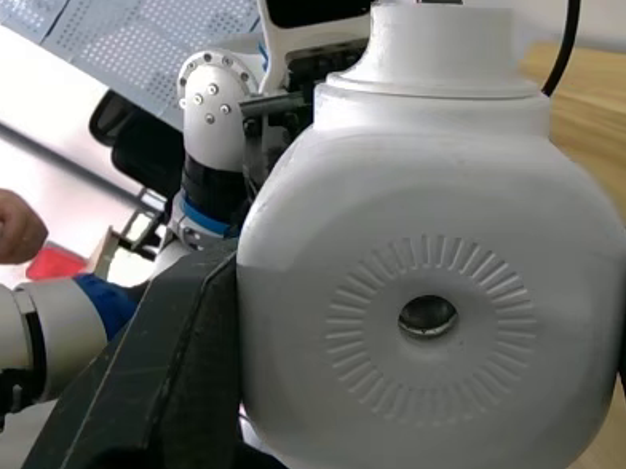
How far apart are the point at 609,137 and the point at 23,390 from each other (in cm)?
45.7

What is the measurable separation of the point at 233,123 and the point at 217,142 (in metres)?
0.01

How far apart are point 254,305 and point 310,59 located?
151 mm

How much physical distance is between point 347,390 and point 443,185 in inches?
1.31

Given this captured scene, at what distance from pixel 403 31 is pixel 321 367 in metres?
0.05

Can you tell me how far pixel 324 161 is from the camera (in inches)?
3.31

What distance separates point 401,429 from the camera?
0.09 meters

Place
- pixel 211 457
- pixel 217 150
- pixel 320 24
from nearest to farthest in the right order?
pixel 211 457
pixel 320 24
pixel 217 150

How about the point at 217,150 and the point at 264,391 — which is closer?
the point at 264,391

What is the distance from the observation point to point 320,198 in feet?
0.28

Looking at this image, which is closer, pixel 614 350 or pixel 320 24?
pixel 614 350

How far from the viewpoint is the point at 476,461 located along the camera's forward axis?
93 mm

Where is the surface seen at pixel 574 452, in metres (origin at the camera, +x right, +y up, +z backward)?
(0.039, -0.033, -0.093)

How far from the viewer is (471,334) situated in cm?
8.8

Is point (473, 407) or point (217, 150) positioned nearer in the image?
point (473, 407)

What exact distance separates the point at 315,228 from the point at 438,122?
2.3 cm

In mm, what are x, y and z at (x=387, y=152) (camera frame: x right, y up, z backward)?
(10, 11, -82)

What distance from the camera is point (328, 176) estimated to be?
8.3 centimetres

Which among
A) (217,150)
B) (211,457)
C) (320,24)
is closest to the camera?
(211,457)

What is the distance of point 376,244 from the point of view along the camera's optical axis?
8.4 centimetres

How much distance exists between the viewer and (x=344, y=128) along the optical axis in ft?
0.29

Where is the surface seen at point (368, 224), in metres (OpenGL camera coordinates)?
(0.007, 0.001, -0.083)

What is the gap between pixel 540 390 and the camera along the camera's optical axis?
0.09 meters
